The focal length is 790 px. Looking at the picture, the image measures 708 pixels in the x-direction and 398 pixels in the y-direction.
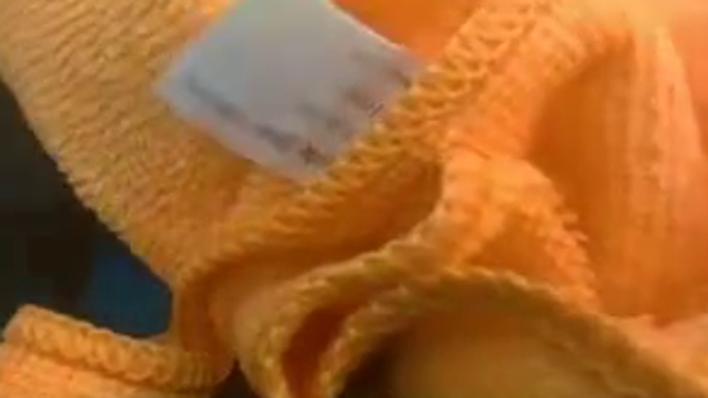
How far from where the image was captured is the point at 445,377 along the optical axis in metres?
0.090

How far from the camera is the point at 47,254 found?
0.137 meters

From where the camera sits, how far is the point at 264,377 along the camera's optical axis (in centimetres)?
8.9

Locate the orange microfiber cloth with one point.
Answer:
(450, 174)

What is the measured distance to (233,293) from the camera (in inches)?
3.86

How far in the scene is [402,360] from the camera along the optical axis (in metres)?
0.093

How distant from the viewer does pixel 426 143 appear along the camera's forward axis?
0.310 feet

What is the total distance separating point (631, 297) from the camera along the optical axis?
101mm

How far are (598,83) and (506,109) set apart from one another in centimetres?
1.3

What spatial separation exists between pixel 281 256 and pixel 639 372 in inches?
1.61

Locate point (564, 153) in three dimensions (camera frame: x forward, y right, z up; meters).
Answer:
(0.101, 0.025, 0.005)

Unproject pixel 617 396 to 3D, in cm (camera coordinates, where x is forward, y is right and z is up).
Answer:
(8.6, 2.7, -2.1)

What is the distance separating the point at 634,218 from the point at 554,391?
0.025m

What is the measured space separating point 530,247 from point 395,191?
1.6 centimetres

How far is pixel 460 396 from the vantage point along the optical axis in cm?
8.9
